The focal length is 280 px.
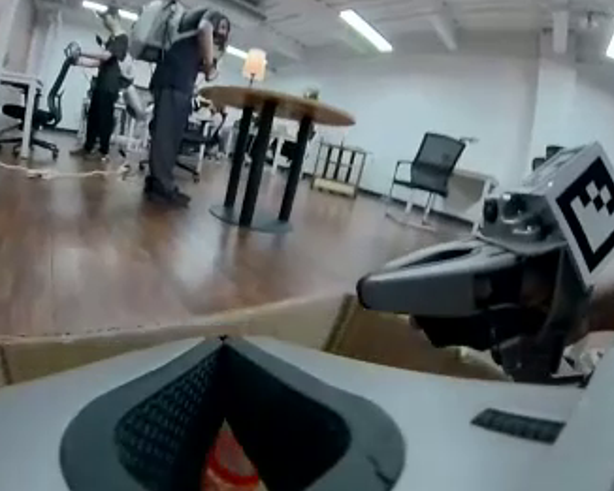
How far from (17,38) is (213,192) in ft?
12.617

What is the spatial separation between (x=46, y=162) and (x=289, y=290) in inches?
90.04

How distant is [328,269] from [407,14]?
4.414 m

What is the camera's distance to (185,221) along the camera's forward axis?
4.631 ft

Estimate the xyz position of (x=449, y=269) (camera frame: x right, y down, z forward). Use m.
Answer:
(0.096, 0.018, 0.195)

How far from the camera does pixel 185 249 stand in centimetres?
109.8

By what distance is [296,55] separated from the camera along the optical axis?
16.590 feet

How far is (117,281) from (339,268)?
966 millimetres

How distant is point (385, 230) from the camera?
2572 mm

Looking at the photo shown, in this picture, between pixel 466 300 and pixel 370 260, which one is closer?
pixel 466 300

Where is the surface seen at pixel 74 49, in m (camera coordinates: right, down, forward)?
(-2.096, -1.776, 1.647)

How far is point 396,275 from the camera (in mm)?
213

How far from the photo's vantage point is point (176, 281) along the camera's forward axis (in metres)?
0.861

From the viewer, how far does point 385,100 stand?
4640mm

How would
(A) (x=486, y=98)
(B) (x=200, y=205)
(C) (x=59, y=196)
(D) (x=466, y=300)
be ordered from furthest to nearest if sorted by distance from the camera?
(A) (x=486, y=98)
(B) (x=200, y=205)
(C) (x=59, y=196)
(D) (x=466, y=300)

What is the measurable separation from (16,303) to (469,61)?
18.168ft

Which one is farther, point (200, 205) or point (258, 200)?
point (258, 200)

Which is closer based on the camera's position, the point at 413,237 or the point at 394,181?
the point at 413,237

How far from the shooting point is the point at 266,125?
54.77 inches

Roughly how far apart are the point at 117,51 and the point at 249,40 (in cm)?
322.0

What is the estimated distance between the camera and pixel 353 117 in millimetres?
1451

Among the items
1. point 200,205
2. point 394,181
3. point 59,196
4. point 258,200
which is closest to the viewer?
point 59,196

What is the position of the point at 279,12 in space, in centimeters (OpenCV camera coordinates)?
(-26.1, -392.6, 385.3)
